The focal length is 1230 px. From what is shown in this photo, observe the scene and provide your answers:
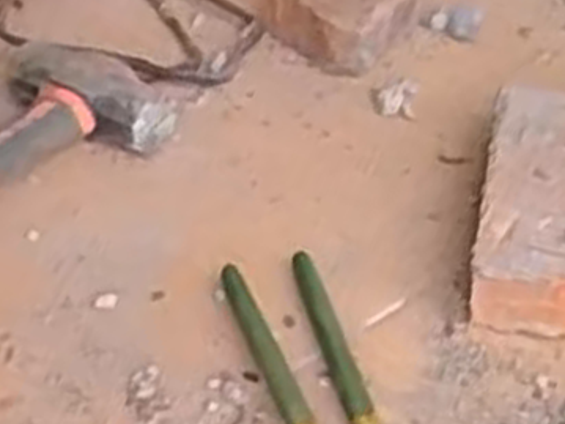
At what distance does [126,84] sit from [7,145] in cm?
7.6

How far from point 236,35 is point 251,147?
104 millimetres

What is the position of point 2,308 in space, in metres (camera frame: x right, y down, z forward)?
(-0.142, 0.049, 0.661)

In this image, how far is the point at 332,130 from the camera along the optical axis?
77.1 centimetres

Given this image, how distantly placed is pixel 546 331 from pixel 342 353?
0.108 meters

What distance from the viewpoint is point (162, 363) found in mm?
629

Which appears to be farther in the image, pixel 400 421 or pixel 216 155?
pixel 216 155

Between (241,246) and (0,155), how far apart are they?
142mm

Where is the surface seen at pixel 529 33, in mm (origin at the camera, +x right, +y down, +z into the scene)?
(171, -124, 840)

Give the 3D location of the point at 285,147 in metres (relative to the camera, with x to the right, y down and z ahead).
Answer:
(0.002, -0.040, 0.759)

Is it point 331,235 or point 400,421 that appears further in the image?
point 331,235

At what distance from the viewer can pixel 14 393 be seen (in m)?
0.621

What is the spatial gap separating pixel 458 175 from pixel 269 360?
0.586 feet

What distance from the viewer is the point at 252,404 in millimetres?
608

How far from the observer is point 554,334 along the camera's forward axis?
0.633 meters

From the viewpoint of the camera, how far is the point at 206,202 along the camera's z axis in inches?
28.32

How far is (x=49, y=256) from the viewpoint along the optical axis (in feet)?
2.242

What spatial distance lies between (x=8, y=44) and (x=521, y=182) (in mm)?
346

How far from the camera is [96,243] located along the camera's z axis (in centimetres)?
69.1

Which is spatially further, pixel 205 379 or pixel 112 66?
pixel 112 66

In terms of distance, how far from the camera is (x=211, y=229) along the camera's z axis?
2.301 feet
